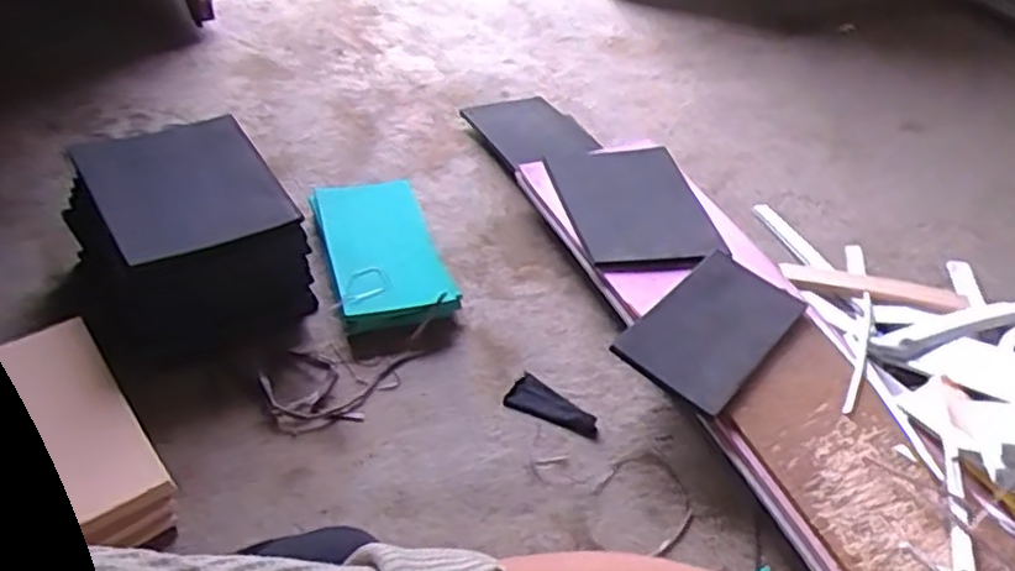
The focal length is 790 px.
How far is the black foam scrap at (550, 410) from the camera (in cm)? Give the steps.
Opposite edges: (504, 396), (598, 432)
Physical span ≈ 13.0 cm
Span in pixels = √((598 - 504)² + (432 - 396)²) = 101 px
Depth = focal length · physical span / span in pixels = 790 · 13.0 / 101 = 101.7 cm
